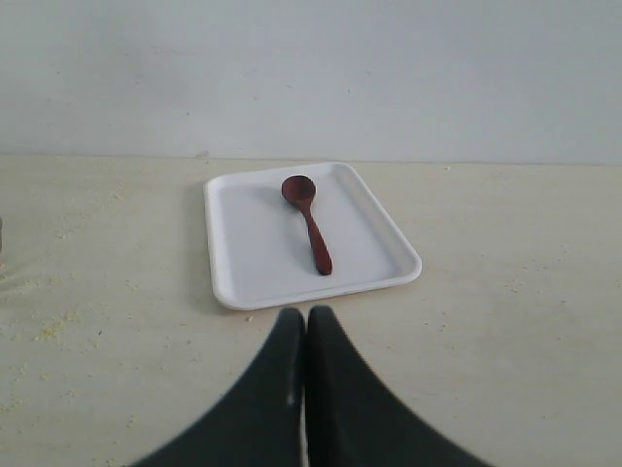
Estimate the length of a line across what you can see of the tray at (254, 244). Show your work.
Real span ~ 19.8 cm
Edge pixels: (208, 246), (392, 220)
Span in the image = sqrt((392 - 208)**2 + (246 - 220)**2) = 186 px
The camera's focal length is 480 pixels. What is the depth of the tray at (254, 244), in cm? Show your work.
Depth = focal length * real span / span in the image = 480 * 19.8 / 186 = 51.1 cm
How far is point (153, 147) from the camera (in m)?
0.69
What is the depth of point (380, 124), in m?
0.64
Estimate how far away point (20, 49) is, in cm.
62.0
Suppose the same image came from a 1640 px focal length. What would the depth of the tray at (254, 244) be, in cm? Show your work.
Depth = focal length * real span / span in the image = 1640 * 19.8 / 186 = 174.6 cm
